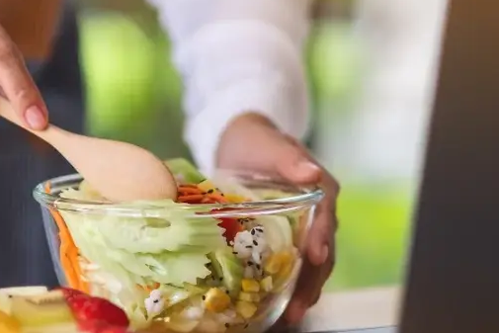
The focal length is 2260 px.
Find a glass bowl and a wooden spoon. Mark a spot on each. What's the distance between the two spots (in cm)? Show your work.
Glass bowl: at (183, 251), depth ≈ 139.3 cm
Wooden spoon: at (101, 159), depth ≈ 138.9 cm
Difference in the image plane ≈ 7.6 cm
Depth difference = 139.3 − 138.9 = 0.4 cm
Total distance = √(difference in the image plane² + depth difference²) = √(7.6² + 0.4²) = 7.6 cm
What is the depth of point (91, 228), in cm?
141.1
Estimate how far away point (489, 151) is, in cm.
109.2
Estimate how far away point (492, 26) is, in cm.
107.7
